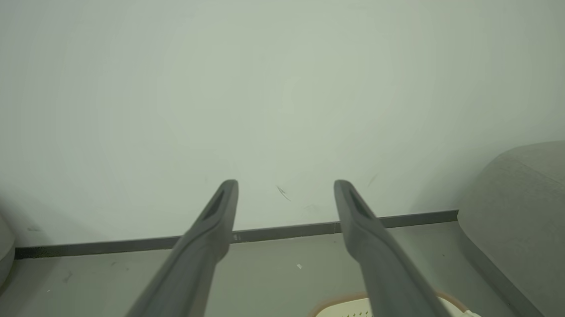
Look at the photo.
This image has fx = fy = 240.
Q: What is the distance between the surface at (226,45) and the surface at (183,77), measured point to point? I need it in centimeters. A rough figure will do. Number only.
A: 12
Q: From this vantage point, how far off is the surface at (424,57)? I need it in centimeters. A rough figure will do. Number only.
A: 51
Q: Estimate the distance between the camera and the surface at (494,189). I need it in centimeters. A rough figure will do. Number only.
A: 49
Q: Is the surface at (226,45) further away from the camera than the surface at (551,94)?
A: no
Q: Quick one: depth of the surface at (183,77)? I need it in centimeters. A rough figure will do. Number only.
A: 51
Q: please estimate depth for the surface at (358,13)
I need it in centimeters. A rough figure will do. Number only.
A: 47
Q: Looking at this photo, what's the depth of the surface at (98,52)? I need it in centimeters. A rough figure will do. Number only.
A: 48
